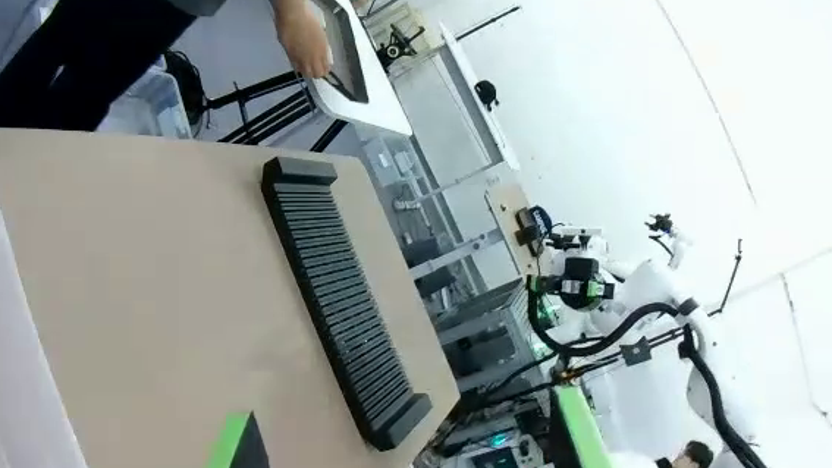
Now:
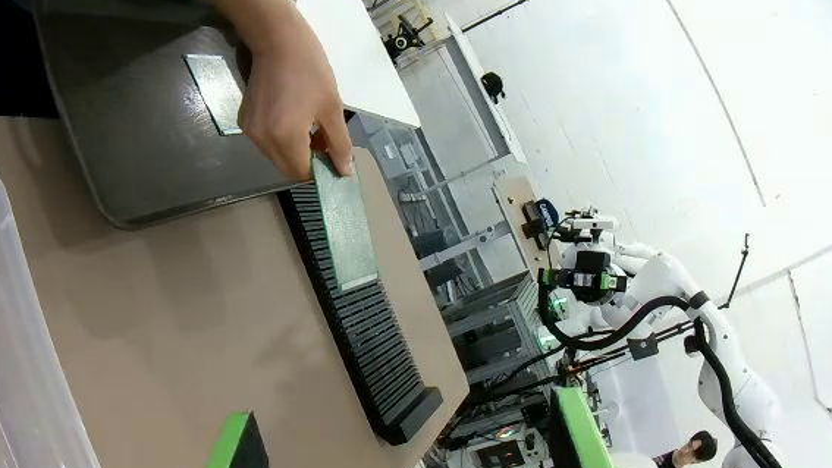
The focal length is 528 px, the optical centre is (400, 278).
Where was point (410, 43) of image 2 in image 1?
[402, 52]
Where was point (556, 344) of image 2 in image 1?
[549, 350]
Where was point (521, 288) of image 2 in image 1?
[515, 295]
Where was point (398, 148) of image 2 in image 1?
[392, 157]
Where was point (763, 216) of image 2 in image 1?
[757, 221]
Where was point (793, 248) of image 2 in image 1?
[787, 253]
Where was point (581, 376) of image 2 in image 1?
[575, 382]
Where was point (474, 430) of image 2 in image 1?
[468, 437]
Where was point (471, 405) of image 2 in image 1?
[465, 412]
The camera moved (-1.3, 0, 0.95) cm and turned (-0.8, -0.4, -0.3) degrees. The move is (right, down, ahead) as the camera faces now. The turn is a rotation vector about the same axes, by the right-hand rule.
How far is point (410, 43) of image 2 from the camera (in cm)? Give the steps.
Same point in image 1: (402, 52)
Lens distortion: too large to triangulate
Depth by eye: about 178.1 cm
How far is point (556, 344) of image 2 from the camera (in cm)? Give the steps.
Same point in image 1: (549, 350)
Lens distortion: small
Without the rotation = (549, 350) rotated by (0.8, 0.4, 0.3) degrees = (552, 343)
Parallax in x = 552 - 556 = -4 px, too small to triangulate
Depth by eye: about 261.3 cm
